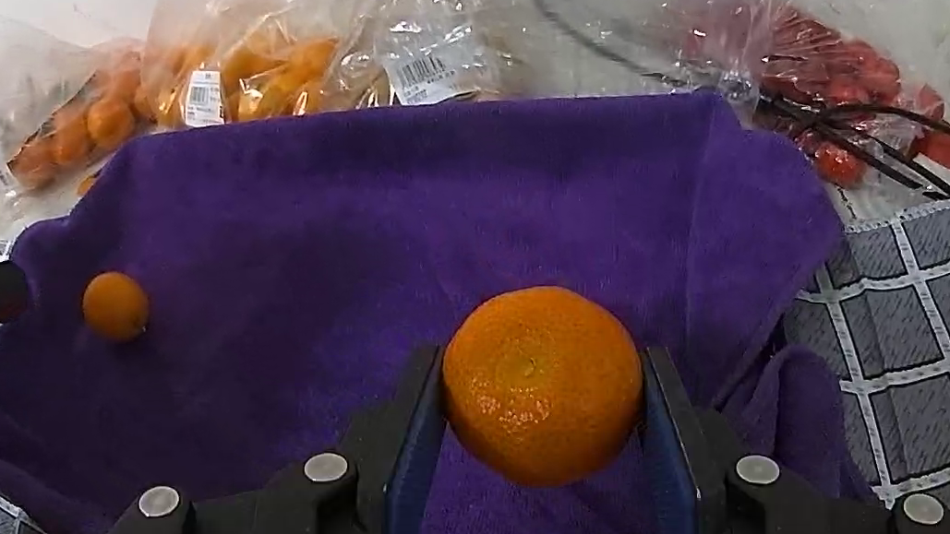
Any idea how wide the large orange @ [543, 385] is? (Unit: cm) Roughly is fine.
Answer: about 4 centimeters
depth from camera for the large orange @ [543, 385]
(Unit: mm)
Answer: about 98 millimeters
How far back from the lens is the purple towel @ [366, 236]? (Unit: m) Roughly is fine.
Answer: about 0.24 meters
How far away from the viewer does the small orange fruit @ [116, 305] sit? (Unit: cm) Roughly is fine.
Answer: about 19 centimeters
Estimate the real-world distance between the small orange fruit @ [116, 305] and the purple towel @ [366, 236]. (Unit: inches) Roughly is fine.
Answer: about 5 inches
